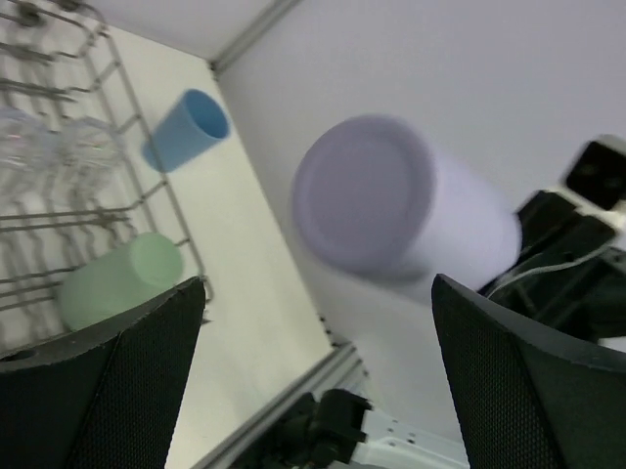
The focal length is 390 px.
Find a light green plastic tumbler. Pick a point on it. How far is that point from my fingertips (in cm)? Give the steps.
Where the fingertips would meet: pixel (314, 284), depth ≈ 14.9 cm
Light green plastic tumbler: pixel (122, 278), depth ≈ 36.3 cm
Ahead = object depth - fingertip depth = 36.3 - 14.9 = 21.4 cm
Right of the fingertips ≈ -18.5 cm
Down from the fingertips ≈ 2.2 cm
Total distance = sqrt(ahead^2 + right^2 + down^2) = sqrt(21.4^2 + (-18.5)^2 + 2.2^2) = 28.4 cm
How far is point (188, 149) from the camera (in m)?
0.572
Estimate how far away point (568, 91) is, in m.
0.612
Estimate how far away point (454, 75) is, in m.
0.688
